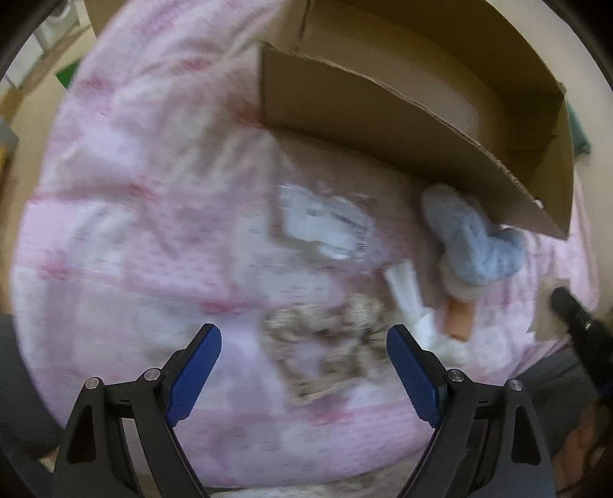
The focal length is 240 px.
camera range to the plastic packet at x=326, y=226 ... 13 cm
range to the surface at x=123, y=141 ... 11 cm
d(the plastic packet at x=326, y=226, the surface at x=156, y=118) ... 14 cm
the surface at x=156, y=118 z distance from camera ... 12 cm
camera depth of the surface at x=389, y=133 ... 11 cm
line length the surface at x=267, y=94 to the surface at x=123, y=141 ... 10 cm
